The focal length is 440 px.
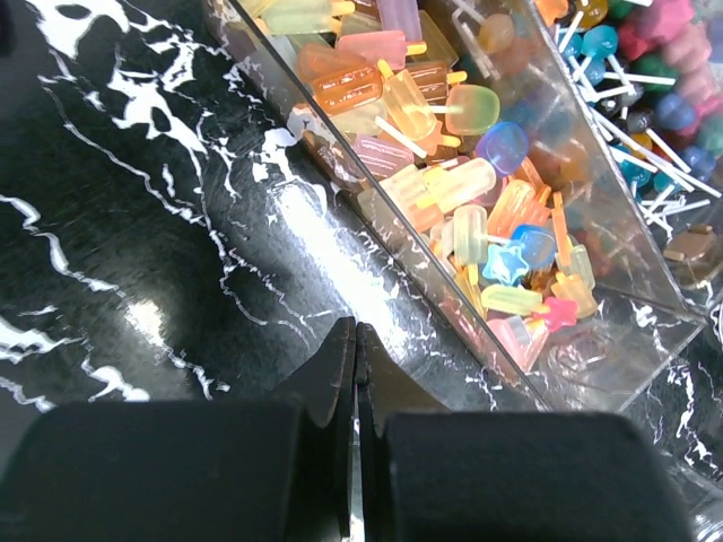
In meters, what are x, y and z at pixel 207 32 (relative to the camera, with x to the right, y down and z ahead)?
(-0.060, -0.093, 0.167)

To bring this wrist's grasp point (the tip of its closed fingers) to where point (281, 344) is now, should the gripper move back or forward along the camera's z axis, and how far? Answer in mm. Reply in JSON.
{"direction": "forward", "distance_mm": 53}

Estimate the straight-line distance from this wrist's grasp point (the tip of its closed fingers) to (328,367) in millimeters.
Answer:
52

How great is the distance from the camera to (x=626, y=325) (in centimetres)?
21.3

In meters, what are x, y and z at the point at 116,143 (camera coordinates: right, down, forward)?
(-0.093, -0.050, 0.165)

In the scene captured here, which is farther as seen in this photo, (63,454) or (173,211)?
(173,211)

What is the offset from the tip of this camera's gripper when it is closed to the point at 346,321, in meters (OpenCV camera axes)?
(-0.003, -0.005, -0.009)

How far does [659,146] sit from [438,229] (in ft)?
0.451

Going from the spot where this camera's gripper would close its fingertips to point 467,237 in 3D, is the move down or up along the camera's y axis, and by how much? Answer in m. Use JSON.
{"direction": "up", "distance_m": 0.036}

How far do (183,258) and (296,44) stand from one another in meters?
0.095

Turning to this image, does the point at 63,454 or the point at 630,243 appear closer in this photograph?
the point at 63,454

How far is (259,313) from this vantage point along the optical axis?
0.196 m

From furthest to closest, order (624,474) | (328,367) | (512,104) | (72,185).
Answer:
(512,104) → (72,185) → (328,367) → (624,474)

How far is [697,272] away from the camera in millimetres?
219

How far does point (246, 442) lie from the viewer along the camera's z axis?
3.2 cm

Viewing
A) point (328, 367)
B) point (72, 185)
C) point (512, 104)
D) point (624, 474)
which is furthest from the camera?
point (512, 104)

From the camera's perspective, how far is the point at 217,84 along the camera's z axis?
172 mm

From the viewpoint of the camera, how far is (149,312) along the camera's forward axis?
18.1 cm

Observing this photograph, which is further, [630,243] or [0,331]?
[630,243]

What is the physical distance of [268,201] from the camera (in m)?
0.187

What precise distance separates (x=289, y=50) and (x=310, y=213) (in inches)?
2.56

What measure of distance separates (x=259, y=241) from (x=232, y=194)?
2.2cm

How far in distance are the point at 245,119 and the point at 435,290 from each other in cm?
10.9

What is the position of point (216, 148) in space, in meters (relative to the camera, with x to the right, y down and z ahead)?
(-0.059, -0.051, 0.177)

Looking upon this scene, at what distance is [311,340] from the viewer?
0.678ft

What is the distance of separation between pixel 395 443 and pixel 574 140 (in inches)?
7.02

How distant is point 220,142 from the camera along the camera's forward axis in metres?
0.177
